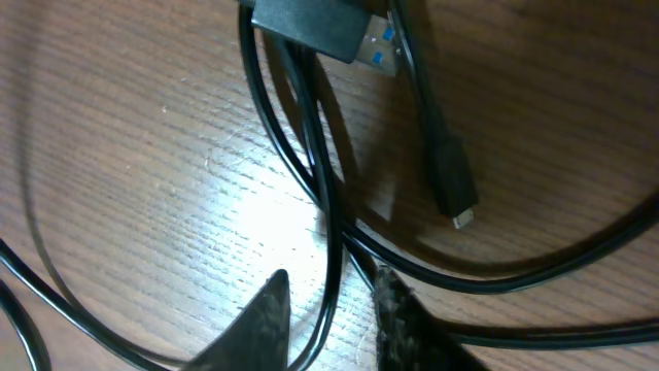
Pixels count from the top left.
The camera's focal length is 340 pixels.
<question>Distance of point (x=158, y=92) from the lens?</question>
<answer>108 mm</answer>
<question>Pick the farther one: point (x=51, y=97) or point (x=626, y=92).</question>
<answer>point (x=51, y=97)</answer>
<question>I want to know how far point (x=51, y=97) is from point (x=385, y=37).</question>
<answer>115 mm</answer>
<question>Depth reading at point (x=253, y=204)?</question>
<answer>114 mm</answer>
